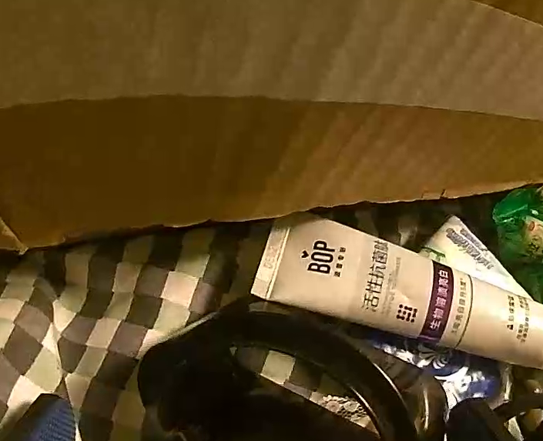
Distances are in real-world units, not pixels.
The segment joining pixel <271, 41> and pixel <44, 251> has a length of 11.4cm.
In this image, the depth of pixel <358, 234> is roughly 14.3cm.
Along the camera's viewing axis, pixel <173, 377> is 10.8cm out.
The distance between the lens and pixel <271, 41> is 7.1cm.
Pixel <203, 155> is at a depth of 9.6cm.
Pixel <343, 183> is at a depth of 12.4cm.
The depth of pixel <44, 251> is 14.6cm.
